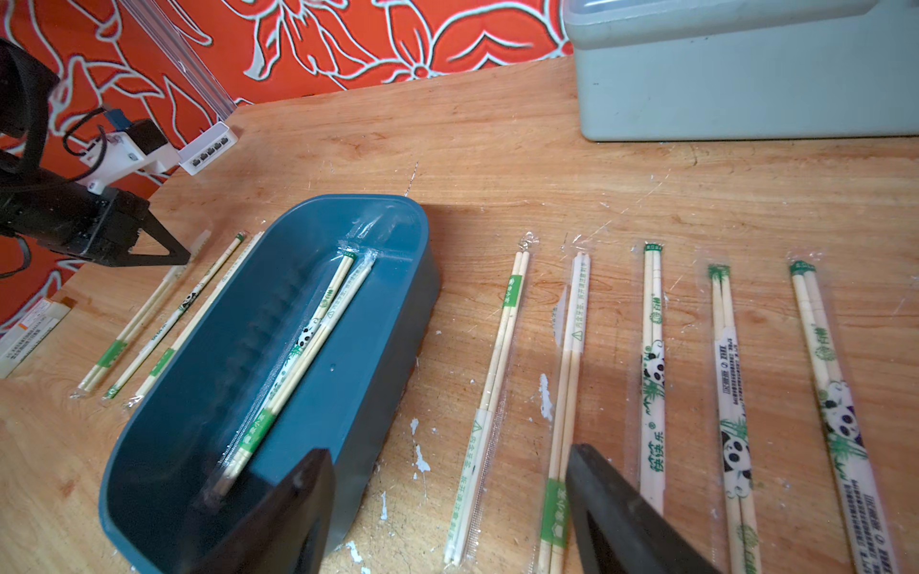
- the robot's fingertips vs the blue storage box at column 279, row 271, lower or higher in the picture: Lower
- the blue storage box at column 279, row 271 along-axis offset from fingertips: 21 cm
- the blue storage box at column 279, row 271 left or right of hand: Left
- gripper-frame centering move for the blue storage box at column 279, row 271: 16 cm to the left and 4 cm down
